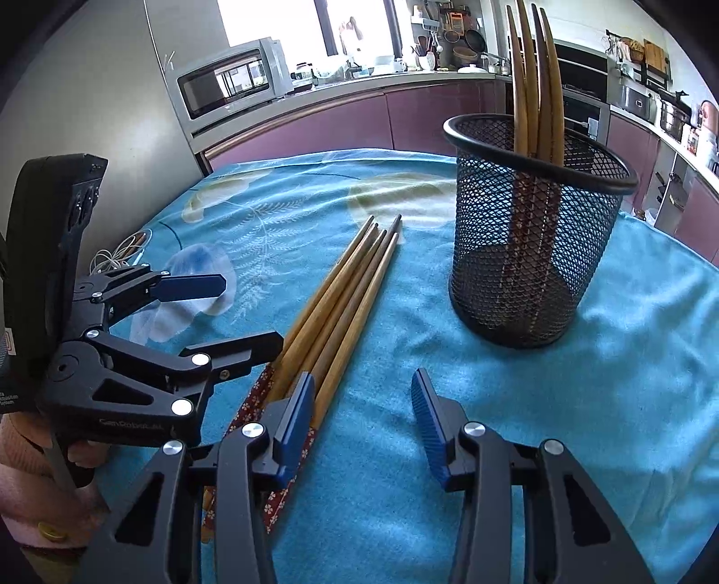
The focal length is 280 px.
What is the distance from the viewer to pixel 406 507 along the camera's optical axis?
3.64 inches

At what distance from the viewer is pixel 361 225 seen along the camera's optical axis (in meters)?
0.222

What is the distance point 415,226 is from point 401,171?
10.9 cm

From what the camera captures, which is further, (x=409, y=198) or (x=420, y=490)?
(x=409, y=198)

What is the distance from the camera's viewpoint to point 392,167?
283 millimetres

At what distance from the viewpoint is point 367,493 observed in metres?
0.099

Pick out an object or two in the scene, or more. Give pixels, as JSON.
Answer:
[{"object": "mesh holder", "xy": [535, 234]}]

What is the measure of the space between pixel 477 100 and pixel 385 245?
1.999 m

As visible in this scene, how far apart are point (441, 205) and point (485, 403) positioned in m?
0.175

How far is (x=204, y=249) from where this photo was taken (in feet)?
0.833

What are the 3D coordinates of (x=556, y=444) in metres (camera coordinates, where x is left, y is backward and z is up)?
(-0.061, -0.063, -0.042)

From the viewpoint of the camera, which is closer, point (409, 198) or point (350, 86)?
point (409, 198)

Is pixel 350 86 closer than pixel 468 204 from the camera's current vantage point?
No

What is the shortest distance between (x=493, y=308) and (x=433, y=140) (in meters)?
1.438

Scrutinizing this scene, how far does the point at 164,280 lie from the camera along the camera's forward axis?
14.9 cm

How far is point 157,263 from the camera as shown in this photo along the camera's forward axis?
10.41 inches

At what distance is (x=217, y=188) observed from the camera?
37.3 centimetres

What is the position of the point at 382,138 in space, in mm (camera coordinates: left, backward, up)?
(-83, -943, 692)
